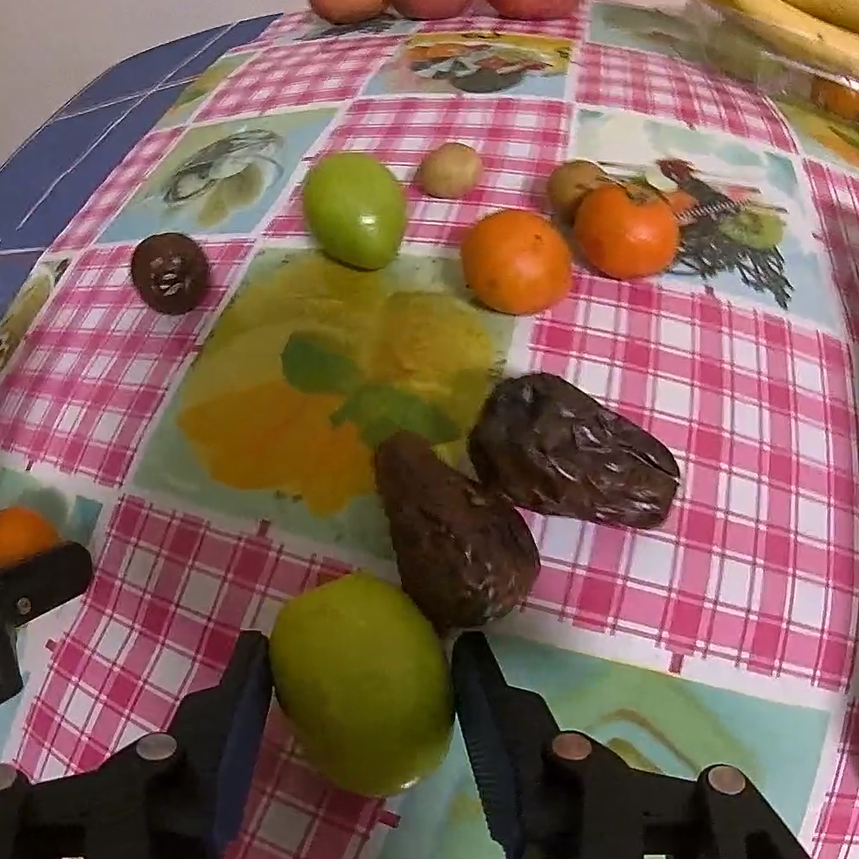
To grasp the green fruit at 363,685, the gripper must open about 1.4in.
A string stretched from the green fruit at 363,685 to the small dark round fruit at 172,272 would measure 6.5in.
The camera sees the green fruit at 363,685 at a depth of 4.0in.
